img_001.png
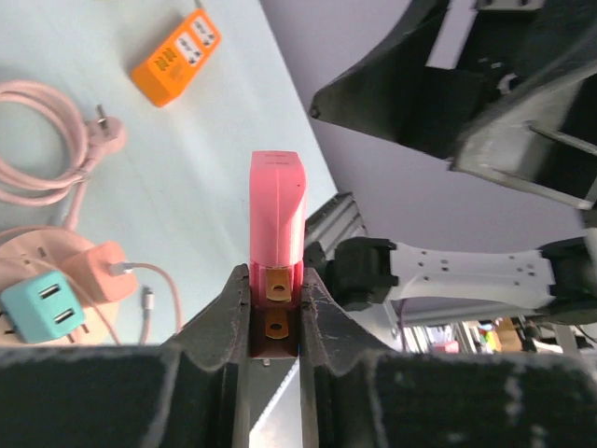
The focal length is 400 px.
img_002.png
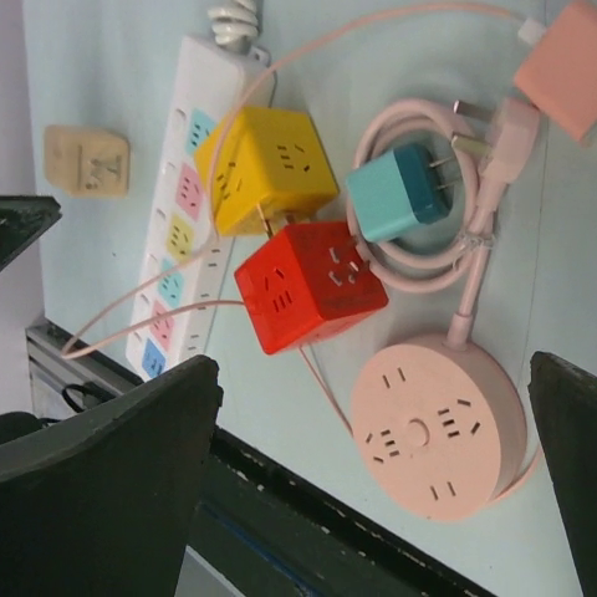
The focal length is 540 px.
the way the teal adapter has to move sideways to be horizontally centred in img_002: left.
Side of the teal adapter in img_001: left.
